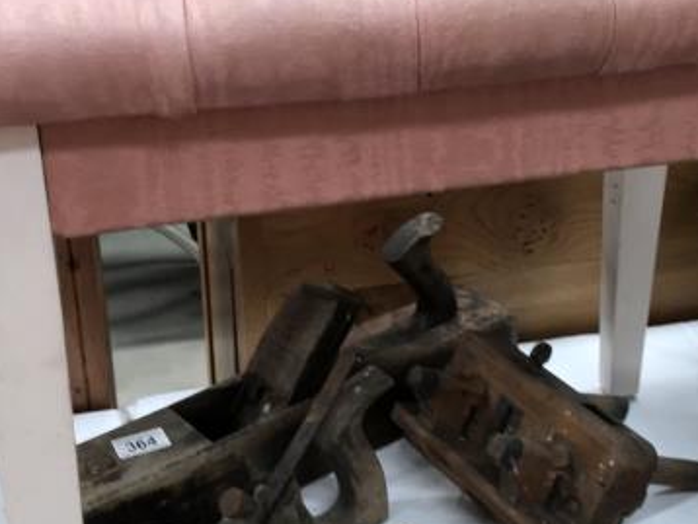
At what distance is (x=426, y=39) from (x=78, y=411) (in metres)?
0.63

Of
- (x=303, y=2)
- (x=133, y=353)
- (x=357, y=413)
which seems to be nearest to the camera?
(x=303, y=2)

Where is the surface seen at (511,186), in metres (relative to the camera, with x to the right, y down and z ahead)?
(0.15, -0.07, 1.08)

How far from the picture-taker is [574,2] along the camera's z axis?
53 cm

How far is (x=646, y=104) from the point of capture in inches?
23.2

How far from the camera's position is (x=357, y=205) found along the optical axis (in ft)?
3.43

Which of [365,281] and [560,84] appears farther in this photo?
[365,281]

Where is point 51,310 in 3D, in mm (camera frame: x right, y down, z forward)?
(-135, 22, 563)

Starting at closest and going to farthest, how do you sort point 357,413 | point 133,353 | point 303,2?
point 303,2 → point 357,413 → point 133,353

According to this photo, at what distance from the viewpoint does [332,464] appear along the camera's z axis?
871 millimetres

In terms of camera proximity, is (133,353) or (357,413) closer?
(357,413)

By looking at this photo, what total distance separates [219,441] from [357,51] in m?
0.41

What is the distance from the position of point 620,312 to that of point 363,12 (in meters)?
0.56

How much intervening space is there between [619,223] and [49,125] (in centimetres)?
56

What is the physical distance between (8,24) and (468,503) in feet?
1.84

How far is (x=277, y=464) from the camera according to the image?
0.84 m

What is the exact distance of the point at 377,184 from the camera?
22.6 inches

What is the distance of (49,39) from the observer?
483 millimetres

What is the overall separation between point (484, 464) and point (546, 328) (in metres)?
0.33

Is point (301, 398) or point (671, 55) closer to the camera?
point (671, 55)

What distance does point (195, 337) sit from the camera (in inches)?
63.4

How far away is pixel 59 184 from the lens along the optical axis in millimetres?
536

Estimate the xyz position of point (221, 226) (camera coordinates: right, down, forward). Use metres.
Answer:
(-0.11, -0.03, 1.08)
